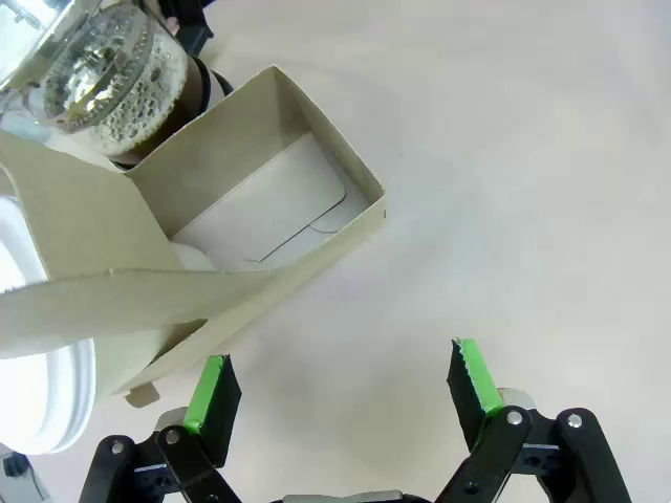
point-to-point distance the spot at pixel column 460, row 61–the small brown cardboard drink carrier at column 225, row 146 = 7.0 inches.
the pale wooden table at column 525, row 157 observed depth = 9.0 inches.
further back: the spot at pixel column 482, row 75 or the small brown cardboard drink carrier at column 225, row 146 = The spot at pixel column 482, row 75.
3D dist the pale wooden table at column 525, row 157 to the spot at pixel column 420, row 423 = 7.5 inches.
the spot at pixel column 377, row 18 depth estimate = 10.0 inches.
